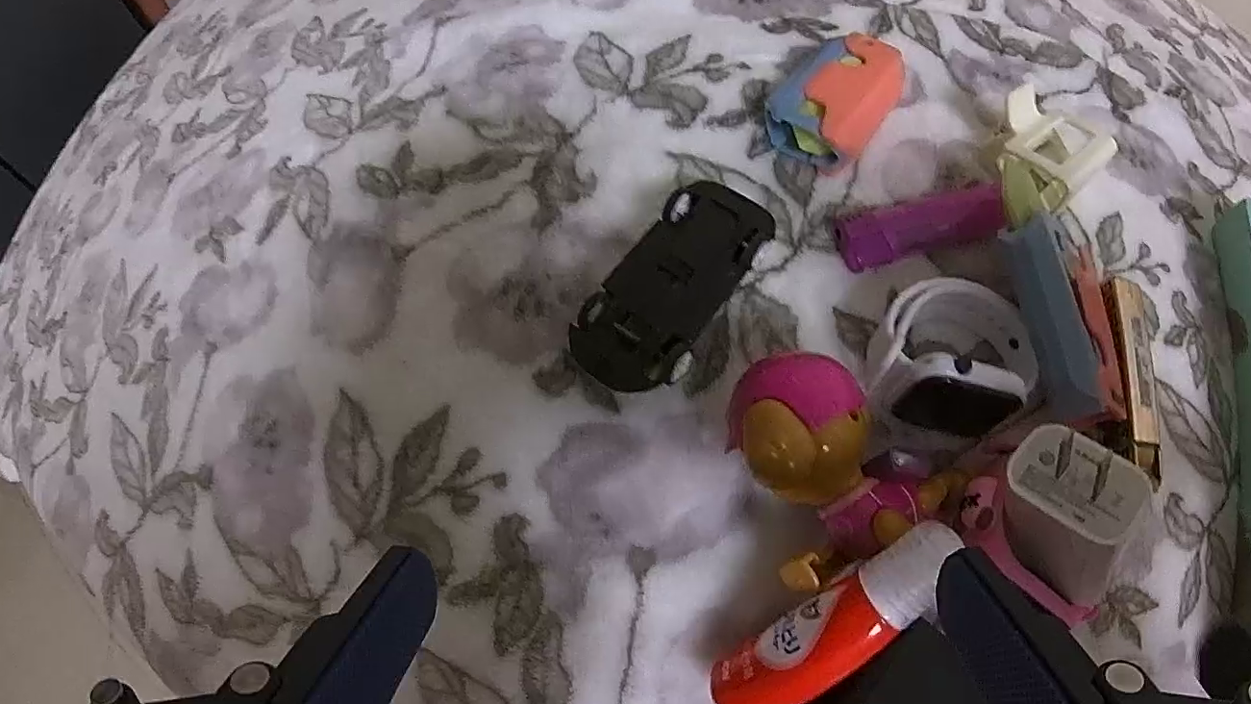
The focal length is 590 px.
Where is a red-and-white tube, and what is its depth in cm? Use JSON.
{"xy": [817, 651], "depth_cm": 13.1}
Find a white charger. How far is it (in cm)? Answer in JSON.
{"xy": [1077, 507], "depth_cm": 12.8}
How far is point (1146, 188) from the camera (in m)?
0.215
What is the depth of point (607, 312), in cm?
17.4
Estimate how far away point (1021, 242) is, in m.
0.163
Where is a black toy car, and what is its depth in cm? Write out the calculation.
Pixel: (673, 286)
Opposite edges: (624, 256), (714, 318)
Apparent span = √((714 − 624)² + (318 − 256)²) = 109 px
Physical span ≈ 3.4 cm
Depth = focal length × physical span / apparent span = 590 × 3.4 / 109 = 18.4 cm
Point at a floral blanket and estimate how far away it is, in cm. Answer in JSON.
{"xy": [303, 262], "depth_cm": 21.0}
